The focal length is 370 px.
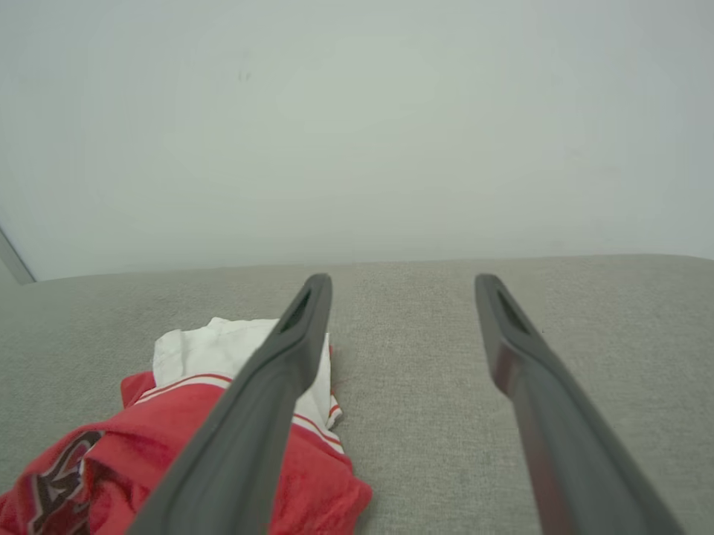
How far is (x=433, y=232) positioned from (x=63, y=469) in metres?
0.546

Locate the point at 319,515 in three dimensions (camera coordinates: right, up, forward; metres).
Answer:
(-0.019, -0.123, 0.181)

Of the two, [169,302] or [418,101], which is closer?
[169,302]

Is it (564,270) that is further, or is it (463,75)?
(463,75)

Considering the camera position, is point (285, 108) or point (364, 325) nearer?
point (364, 325)

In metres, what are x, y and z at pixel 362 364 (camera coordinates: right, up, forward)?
(0.005, -0.082, 0.310)

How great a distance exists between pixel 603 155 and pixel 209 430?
62.7cm

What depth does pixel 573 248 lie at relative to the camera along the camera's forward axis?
583mm

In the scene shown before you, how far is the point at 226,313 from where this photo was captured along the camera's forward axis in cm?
41.8

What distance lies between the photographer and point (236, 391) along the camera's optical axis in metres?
0.072

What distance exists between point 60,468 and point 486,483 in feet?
0.695

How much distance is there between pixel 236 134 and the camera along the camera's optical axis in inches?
23.82

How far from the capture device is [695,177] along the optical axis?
1.611ft

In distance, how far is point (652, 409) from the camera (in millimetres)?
228

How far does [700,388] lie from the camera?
23.4 cm

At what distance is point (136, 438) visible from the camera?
16.2 centimetres

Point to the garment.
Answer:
(168, 446)

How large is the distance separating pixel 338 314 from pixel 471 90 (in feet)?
1.236
